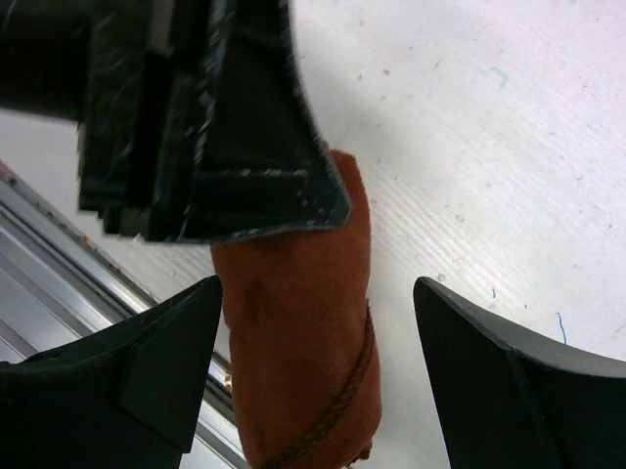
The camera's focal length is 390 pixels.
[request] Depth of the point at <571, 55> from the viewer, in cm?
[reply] about 22.0 cm
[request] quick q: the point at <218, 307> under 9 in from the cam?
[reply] yes
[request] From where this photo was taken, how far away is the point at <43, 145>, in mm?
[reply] about 226 mm
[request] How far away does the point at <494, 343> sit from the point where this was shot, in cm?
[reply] about 8.3 cm
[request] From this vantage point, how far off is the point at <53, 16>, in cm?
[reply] about 7.9 cm
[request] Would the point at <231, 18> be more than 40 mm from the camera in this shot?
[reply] yes
